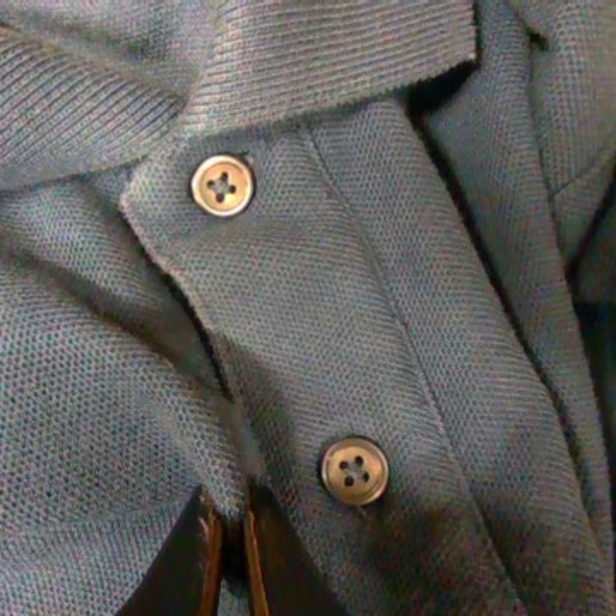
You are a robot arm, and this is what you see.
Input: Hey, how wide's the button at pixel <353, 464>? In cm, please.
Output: 1.3
